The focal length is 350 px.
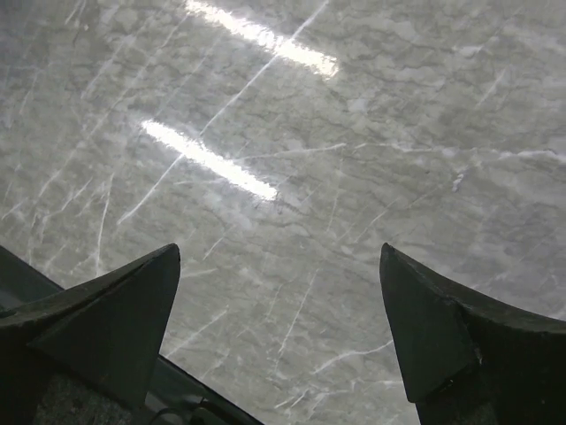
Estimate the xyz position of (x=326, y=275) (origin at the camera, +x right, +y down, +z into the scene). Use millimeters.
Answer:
(30, 53, 282)

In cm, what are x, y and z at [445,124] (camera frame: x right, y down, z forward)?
(10.6, -5.9, 23.7)

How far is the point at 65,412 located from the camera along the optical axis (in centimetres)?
7.8

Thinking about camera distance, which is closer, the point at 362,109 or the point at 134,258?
the point at 362,109

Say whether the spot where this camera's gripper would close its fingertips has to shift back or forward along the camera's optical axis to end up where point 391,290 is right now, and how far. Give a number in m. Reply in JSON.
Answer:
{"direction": "back", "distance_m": 0.018}

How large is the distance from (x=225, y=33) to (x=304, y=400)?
31.7 centimetres

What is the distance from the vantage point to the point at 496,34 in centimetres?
21.9

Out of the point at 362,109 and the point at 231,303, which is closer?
the point at 362,109

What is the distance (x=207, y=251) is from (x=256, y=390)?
13.9 cm

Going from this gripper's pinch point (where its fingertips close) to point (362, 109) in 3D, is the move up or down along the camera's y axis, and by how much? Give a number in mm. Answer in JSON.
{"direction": "up", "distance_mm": 91}

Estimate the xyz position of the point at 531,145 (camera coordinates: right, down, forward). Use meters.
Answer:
(0.158, -0.043, 0.225)

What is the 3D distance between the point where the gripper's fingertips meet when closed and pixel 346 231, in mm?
130

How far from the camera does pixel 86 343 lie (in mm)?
83

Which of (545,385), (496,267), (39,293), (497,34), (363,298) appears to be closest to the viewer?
(545,385)

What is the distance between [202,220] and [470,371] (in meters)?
0.258

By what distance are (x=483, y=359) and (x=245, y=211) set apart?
0.237m

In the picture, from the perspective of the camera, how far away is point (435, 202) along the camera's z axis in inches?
9.77

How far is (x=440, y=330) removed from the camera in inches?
3.44

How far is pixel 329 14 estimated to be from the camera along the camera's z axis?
9.58 inches

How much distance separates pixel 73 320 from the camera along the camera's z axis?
3.08 inches

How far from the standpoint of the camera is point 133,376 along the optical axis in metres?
0.107

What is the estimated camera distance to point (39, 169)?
344 millimetres

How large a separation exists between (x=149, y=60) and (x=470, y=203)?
0.901 ft

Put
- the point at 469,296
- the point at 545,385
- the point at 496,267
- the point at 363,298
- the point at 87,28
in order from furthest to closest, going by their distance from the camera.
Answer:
the point at 87,28 → the point at 363,298 → the point at 496,267 → the point at 469,296 → the point at 545,385

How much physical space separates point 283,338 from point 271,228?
0.099 meters

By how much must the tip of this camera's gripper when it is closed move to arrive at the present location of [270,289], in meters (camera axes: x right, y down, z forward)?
(-0.012, 0.049, 0.149)
